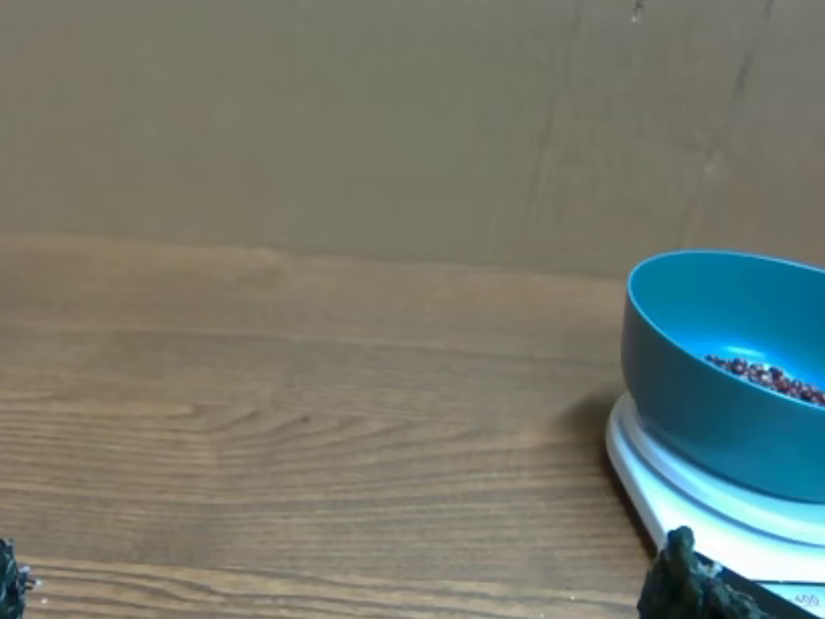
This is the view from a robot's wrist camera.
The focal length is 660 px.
How far from the tips of my gripper is the blue bowl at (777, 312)?
Options: 400 mm | 281 mm
-> 400 mm
